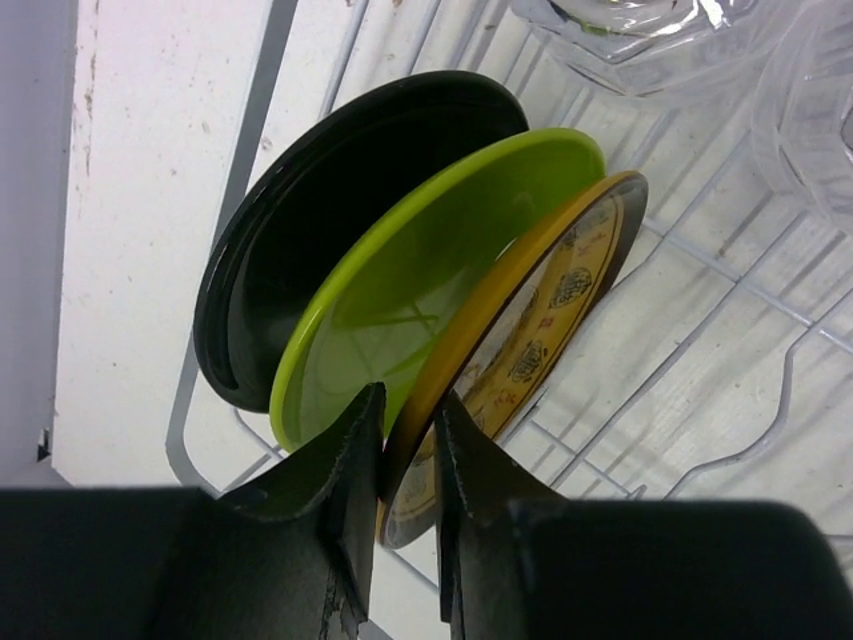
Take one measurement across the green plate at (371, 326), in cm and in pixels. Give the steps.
True span: about 12.2 cm
Edge pixels: (281, 443), (546, 130)
Apparent span = sqrt((546 - 281)^2 + (443 - 130)^2) = 410 px
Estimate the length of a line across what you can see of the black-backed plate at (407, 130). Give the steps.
True span: about 12.1 cm
Edge pixels: (198, 363), (469, 72)
Apparent span = sqrt((469 - 198)^2 + (363 - 72)^2) = 398 px
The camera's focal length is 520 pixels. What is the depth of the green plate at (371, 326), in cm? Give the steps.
Distance from the camera = focal length * true span / apparent span = 520 * 12.2 / 410 = 15.5 cm
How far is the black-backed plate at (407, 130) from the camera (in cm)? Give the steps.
Distance from the camera = focal length * true span / apparent span = 520 * 12.1 / 398 = 15.8 cm
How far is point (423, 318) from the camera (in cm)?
17.8
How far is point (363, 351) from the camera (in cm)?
16.8
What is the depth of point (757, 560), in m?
0.031
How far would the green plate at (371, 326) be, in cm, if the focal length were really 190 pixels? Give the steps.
Distance from the camera = focal length * true span / apparent span = 190 * 12.2 / 410 = 5.7 cm
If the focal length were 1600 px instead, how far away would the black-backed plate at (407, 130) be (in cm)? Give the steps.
Distance from the camera = focal length * true span / apparent span = 1600 * 12.1 / 398 = 48.6 cm
